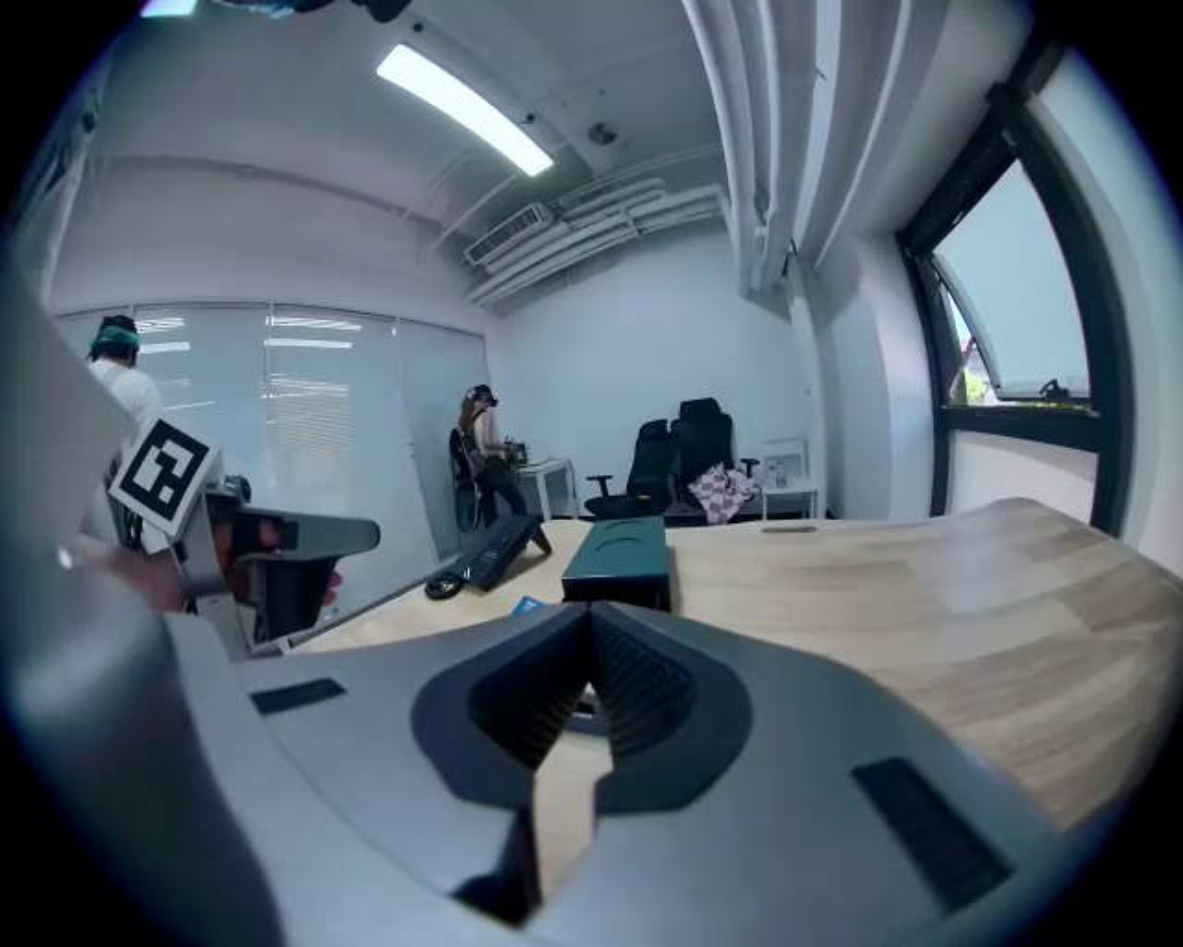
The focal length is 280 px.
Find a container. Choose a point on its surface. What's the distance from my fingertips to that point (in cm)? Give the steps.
Where the fingertips would meet: pixel (576, 599), depth ≈ 10.7 cm
Container: pixel (623, 553), depth ≈ 42.2 cm
Ahead = object depth - fingertip depth = 42.2 - 10.7 = 31.5 cm
Right of the fingertips ≈ 5.4 cm
Down from the fingertips ≈ 8.0 cm
Distance = √(ahead² + right² + down²) = √(31.5² + 5.4² + 8.0²) = 32.9 cm
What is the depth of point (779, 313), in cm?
189.8
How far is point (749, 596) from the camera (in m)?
0.354
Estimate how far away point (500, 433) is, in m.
3.425
